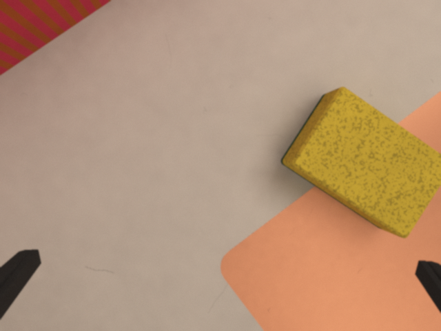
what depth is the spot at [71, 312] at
I'd say 31.9 centimeters.
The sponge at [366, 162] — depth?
Close to 29.2 centimeters.
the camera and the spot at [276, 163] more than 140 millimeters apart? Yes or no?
Yes
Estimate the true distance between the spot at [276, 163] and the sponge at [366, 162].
I get 7.2 centimeters.
